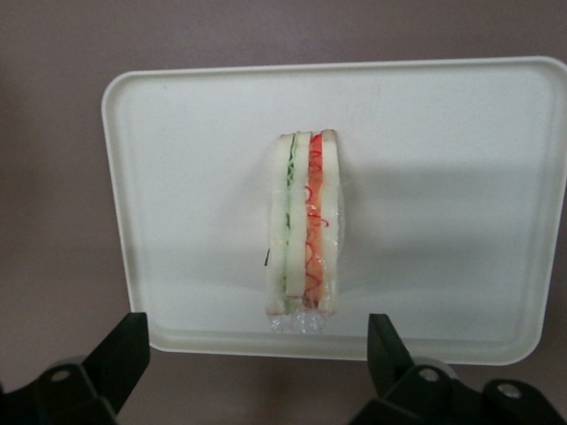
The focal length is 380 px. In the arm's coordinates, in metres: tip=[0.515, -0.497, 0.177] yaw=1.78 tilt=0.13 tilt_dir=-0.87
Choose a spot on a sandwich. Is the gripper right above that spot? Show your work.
Sandwich: at (304, 232)
Spot straight below the gripper: (285, 243)
Gap right in the image: about 0.013 m
Gap up in the image: about 0.007 m
Image right, in the arm's axes = (cos(yaw), sin(yaw)) = (cos(1.78), sin(1.78)) = (-0.208, 0.978)
Image up, in the arm's axes = (-sin(yaw), cos(yaw)) = (-0.978, -0.208)
Move = gap right * image right + gap up * image up = 0.013 * (-0.208, 0.978) + 0.007 * (-0.978, -0.208) = (-0.010, 0.011) m
Goal = tip + move = (0.515, -0.497) + (-0.010, 0.011) = (0.505, -0.486) m
Distance to move = sqrt((-0.010)^2 + 0.011^2) = 0.015 m
Lined up (within 0.02 m)? 0.015 < 0.02, so yes
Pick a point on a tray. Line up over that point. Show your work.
Tray: at (460, 203)
Spot straight below the gripper: (285, 243)
Gap right in the image: about 0.140 m
Gap up in the image: about 0.011 m
Image right, in the arm's axes = (cos(yaw), sin(yaw)) = (cos(1.78), sin(1.78)) = (-0.208, 0.978)
Image up, in the arm's axes = (-sin(yaw), cos(yaw)) = (-0.978, -0.208)
Move = gap right * image right + gap up * image up = 0.140 * (-0.208, 0.978) + 0.011 * (-0.978, -0.208) = (-0.040, 0.135) m
Goal = tip + move = (0.515, -0.497) + (-0.040, 0.135) = (0.475, -0.362) m
Distance to move = sqrt((-0.040)^2 + 0.135^2) = 0.141 m
Lined up to begin with (within 0.02 m)? 0.141 >= 0.02, so no
